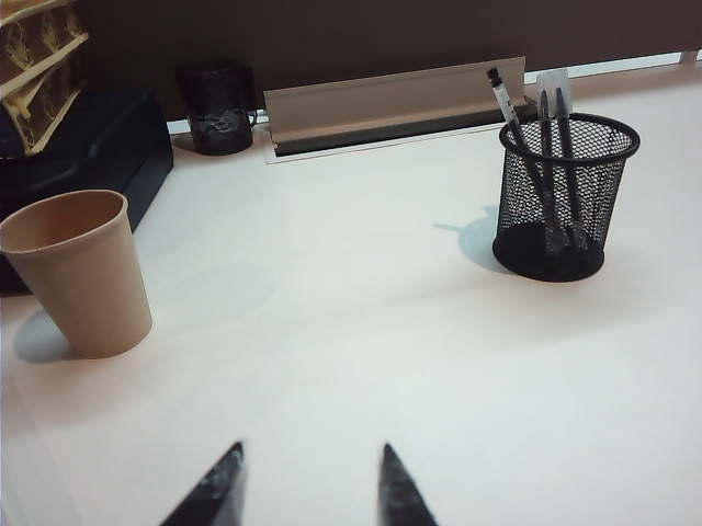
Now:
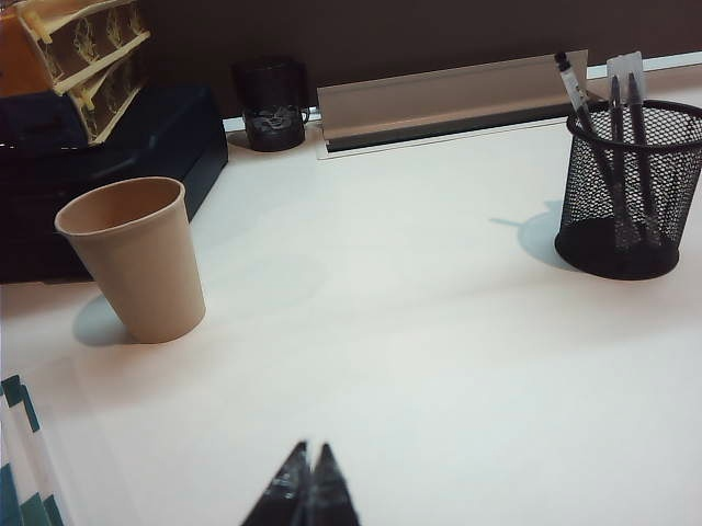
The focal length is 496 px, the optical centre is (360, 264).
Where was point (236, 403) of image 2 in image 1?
[186, 416]
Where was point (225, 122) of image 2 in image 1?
[169, 124]
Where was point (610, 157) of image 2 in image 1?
[540, 170]
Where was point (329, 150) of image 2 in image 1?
[277, 154]
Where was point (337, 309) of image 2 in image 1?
[286, 317]
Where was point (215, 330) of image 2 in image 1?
[163, 342]
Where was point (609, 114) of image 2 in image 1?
[539, 126]
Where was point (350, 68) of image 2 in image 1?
[296, 71]
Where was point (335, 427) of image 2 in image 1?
[285, 435]
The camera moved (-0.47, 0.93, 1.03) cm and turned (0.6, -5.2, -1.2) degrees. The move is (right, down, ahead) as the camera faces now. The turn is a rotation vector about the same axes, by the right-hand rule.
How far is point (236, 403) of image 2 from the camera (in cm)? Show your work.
In image 1: (186, 416)
Lens distortion: small
With the camera's turn undone = (186, 416) rotated by (-0.6, 5.2, 1.2) degrees = (232, 414)
Shift in y = 414 − 403 = 11 px
Pixels from centre = 414 − 264 = 150 px
Depth = (focal length × move down − pixels from centre × move ahead) ÷ shift = (496 × 0.93 − 150 × 1.03) ÷ 11 = (461.28 − 154.5) ÷ 11 = 306.78 ÷ 11 = 27.9 cm
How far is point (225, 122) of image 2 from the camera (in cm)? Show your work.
In image 1: (169, 124)
Lens distortion: small
With the camera's turn undone = (169, 124) rotated by (-0.6, 5.2, 1.2) degrees = (222, 130)
Shift in y = 130 − 122 = 8 px, too small to triangulate
Depth by eye ≈ 72.1 cm
